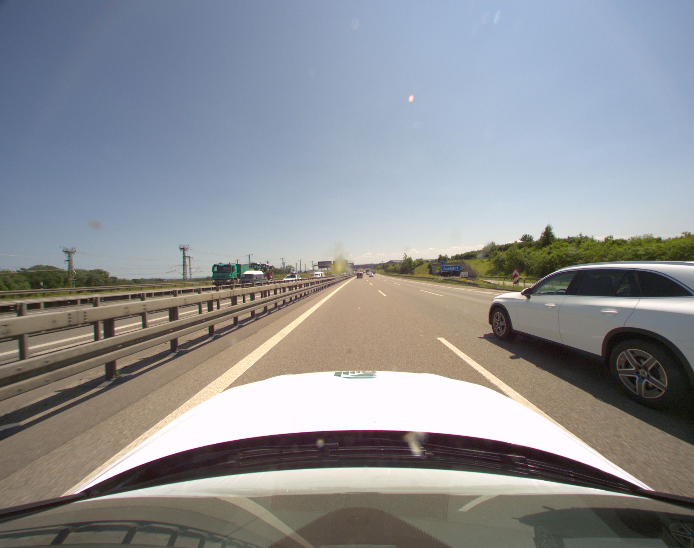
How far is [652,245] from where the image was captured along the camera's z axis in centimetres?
2549

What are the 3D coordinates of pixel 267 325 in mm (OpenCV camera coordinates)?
(-2520, 1561, 7773)

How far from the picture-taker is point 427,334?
251 inches

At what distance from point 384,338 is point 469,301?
9.22 metres

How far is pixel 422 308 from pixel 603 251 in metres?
36.6

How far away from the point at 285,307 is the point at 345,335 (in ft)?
21.7

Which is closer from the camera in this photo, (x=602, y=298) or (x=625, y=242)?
(x=602, y=298)

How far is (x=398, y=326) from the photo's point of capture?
7.34m

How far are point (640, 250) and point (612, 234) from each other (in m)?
17.5

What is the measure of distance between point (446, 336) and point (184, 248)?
8513 cm

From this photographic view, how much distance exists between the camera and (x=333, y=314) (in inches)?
386

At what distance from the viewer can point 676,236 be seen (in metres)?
27.3

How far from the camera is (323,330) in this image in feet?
22.9

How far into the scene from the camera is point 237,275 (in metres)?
35.1

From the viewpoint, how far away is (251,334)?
672 centimetres

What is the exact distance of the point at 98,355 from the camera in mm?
3312

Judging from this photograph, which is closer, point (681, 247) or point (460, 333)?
point (460, 333)

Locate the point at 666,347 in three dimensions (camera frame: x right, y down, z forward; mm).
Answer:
(3267, 765, 2697)

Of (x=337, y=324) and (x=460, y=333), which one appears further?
(x=337, y=324)

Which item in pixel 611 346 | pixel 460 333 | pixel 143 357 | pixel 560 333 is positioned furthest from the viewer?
pixel 460 333

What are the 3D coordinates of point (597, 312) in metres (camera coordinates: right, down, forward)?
(3.29, 0.54, 3.48)

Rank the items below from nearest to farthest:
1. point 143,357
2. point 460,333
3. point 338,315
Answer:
point 143,357 → point 460,333 → point 338,315

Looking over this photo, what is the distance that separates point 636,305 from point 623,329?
1.02 feet
